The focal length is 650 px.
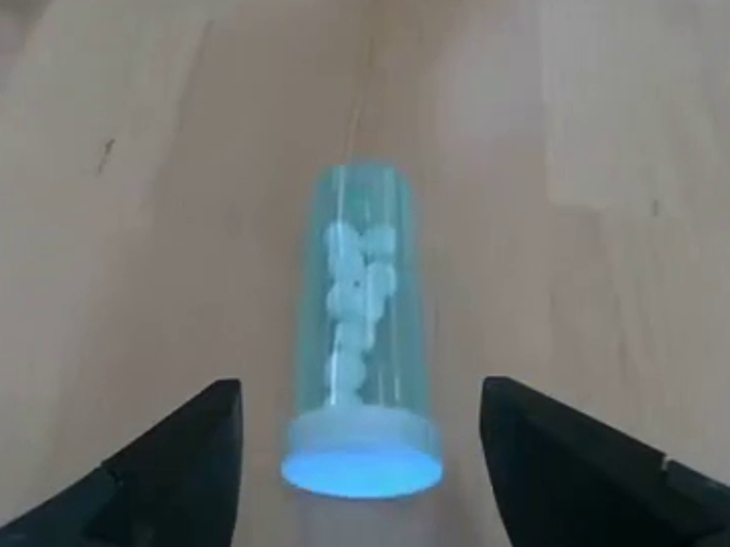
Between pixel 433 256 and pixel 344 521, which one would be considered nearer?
pixel 344 521

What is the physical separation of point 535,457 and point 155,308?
7.8 centimetres

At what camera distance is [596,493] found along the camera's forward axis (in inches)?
3.07

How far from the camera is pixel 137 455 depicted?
0.071m

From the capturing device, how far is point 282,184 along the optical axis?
0.150 meters

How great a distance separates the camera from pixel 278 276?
0.447ft

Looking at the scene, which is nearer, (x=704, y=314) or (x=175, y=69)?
(x=704, y=314)

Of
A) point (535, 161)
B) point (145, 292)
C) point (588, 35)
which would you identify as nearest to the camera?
point (145, 292)

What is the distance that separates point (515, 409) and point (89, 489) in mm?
62

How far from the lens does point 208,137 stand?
0.512 ft

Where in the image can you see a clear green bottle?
(360, 350)

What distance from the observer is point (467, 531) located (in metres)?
0.111

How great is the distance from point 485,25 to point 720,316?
0.101 metres

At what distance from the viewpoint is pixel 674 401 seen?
5.08 inches

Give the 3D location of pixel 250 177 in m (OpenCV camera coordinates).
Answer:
(-0.027, -0.022, 0.151)

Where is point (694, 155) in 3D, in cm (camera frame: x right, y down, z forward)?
(8.1, -2.9, 16.7)

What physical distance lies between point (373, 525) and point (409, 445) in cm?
2.2

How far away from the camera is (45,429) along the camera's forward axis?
113mm
